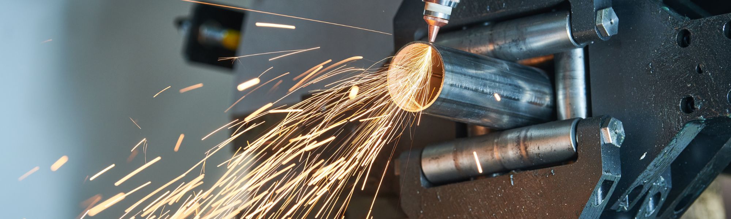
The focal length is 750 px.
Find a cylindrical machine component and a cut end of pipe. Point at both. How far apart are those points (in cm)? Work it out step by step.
Cylindrical machine component: pixel (468, 87), depth: about 58.8 cm
Cut end of pipe: pixel (415, 76), depth: about 61.6 cm
Gap in the image plane: about 4.1 cm
Depth gap = 61.6 - 58.8 = 2.8 cm
Straight-line distance = sqrt(gap in the image plane^2 + depth gap^2) = sqrt(4.1^2 + 2.8^2) = 5.0 cm
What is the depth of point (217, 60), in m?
0.842
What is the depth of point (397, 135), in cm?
74.7
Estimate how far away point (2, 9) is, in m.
0.754
